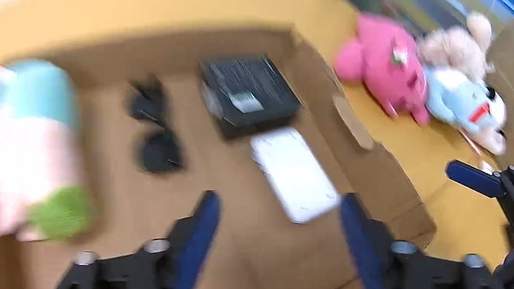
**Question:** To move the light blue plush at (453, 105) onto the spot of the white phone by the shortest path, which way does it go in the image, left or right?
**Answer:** left

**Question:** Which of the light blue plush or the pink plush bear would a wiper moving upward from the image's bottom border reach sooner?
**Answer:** the light blue plush

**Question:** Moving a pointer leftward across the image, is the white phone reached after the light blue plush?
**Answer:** yes

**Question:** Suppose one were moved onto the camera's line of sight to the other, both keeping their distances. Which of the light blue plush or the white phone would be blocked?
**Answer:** the light blue plush

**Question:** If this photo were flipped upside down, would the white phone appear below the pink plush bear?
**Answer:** no

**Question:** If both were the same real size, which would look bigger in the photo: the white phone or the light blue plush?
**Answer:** the white phone

